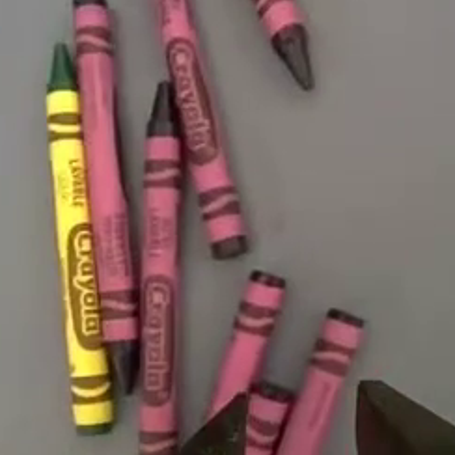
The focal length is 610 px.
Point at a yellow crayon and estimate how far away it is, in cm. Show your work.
Pixel: (90, 383)
Opposite edges: (60, 45), (95, 433)
Apparent span = sqrt((95 - 60)**2 + (433 - 45)**2) = 390 px
Real span ~ 9.1 cm
Depth = focal length * real span / apparent span = 610 * 9.1 / 390 = 14.2 cm
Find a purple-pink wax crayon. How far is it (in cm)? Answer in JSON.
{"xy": [260, 304], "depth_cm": 13.0}
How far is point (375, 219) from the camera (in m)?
0.132
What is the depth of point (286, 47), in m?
0.129
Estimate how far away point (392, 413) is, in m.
0.090
